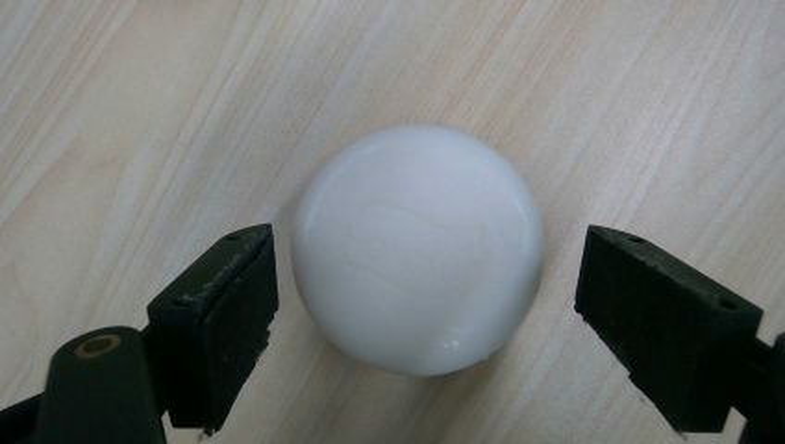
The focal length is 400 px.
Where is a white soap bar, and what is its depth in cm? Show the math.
Location: (419, 250)
Opposite edges: (295, 224), (538, 273)
Size in the image = √((538 − 295)² + (273 − 224)²) = 248 px
Physical size ≈ 6.1 cm
Depth = focal length × physical size / size in the image = 400 × 6.1 / 248 = 9.8 cm
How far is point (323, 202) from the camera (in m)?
0.099
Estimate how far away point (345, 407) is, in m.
0.132
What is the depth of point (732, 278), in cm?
12.7
